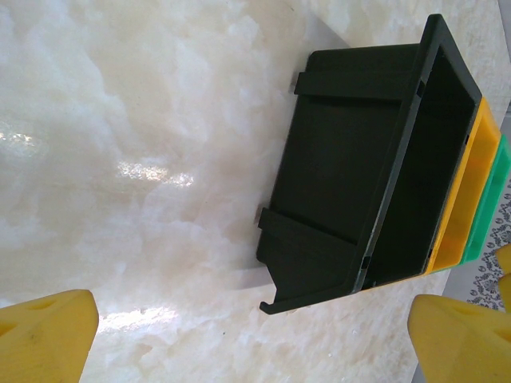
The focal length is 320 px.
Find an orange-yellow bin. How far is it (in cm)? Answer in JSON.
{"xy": [474, 167], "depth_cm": 31.7}
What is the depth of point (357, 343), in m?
0.411
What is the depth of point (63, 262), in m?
0.136
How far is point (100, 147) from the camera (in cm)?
13.4
